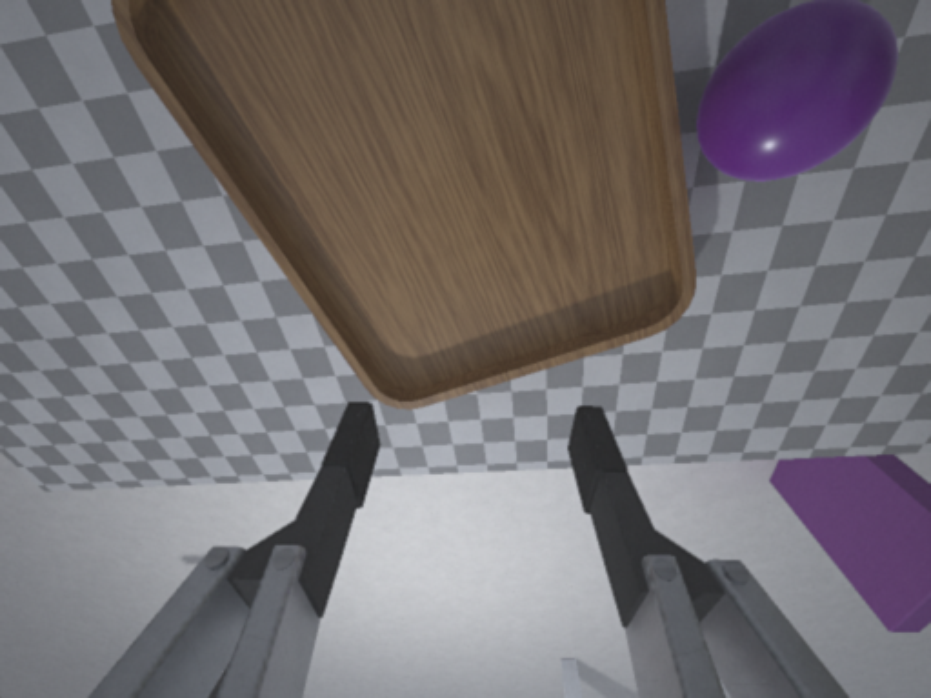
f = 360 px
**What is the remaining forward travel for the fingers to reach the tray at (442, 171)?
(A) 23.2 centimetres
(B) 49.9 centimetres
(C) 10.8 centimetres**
C

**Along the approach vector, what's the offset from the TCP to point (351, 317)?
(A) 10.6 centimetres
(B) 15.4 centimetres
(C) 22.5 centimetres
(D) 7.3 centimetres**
A

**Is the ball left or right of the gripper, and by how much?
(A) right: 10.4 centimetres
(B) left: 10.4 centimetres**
A

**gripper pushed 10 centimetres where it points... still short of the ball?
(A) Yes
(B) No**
B

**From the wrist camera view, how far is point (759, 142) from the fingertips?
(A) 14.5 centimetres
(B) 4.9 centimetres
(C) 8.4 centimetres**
A

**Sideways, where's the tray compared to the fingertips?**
left: 1.7 centimetres

